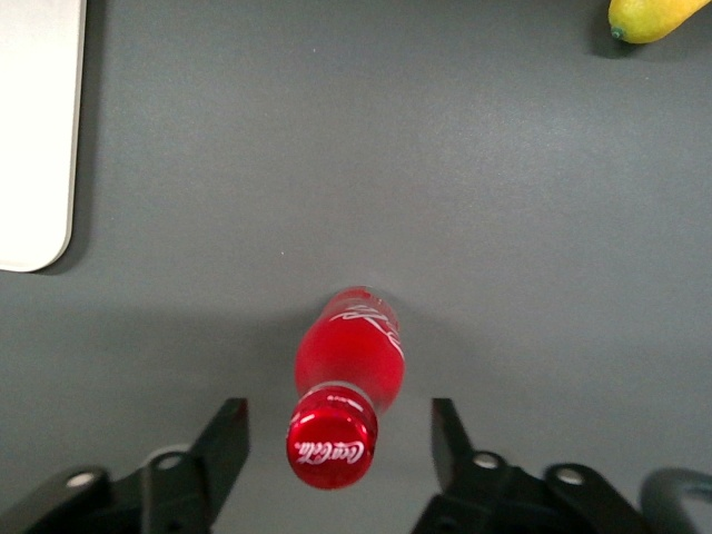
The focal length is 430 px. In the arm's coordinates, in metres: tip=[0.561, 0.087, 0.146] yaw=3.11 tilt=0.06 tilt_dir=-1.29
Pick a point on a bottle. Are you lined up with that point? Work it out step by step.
Bottle: at (349, 366)
Where the gripper would land: (334, 414)
Offset right in the image ~ 0.006 m
Offset up in the image ~ 0.012 m
Image right, in the arm's axes = (cos(yaw), sin(yaw)) = (cos(3.11), sin(3.11)) = (-1.000, 0.032)
Image up, in the arm's axes = (-sin(yaw), cos(yaw)) = (-0.032, -1.000)
Move = offset right * image right + offset up * image up = 0.006 * (-1.000, 0.032) + 0.012 * (-0.032, -1.000) = (-0.006, -0.012) m
Goal = tip + move = (0.561, 0.087) + (-0.006, -0.012) = (0.555, 0.075) m
Distance to move = sqrt((-0.006)**2 + (-0.012)**2) = 0.013 m
Lined up (within 0.02 m)? 0.013 < 0.02, so yes
